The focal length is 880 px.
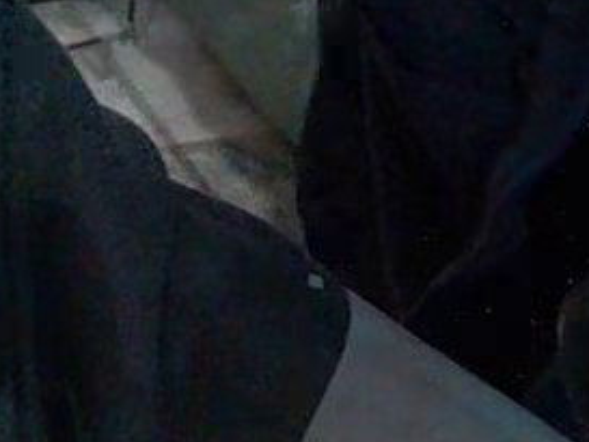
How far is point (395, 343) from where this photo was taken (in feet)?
0.51

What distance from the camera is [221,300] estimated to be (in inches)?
5.69

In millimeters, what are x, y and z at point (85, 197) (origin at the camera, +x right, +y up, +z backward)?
(-30, 3, -123)

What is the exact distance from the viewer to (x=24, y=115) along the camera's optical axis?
11.4cm

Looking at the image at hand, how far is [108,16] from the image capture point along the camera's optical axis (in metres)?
1.25

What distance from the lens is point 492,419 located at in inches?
6.29

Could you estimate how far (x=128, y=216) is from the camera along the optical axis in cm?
12.9

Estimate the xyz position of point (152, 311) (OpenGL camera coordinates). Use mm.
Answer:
(-23, -15, -139)

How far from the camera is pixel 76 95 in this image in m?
0.12

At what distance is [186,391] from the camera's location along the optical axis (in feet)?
0.51

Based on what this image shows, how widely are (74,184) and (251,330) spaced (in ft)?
0.14

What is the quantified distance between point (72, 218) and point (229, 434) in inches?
2.36

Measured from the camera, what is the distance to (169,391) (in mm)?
153

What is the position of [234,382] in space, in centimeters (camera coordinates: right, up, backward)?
(-1.1, -2.9, -15.5)
